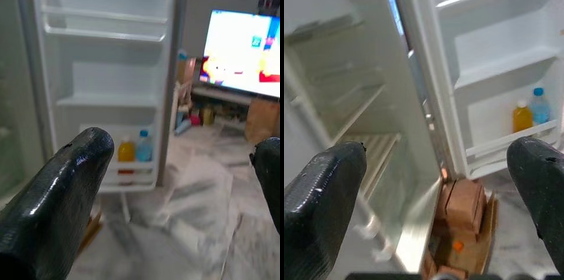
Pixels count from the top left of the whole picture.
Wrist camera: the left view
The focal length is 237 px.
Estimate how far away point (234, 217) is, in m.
1.19
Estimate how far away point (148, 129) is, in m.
0.85
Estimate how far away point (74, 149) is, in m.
0.08
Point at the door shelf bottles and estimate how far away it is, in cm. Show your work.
Pixel: (126, 151)
Endpoints: (126, 141), (126, 162)
Apparent size = 162 − 141 = 21 px
Real size ≈ 7.4 cm
Depth = focal length × real size ÷ apparent size = 237 × 7.4 ÷ 21 = 83.5 cm
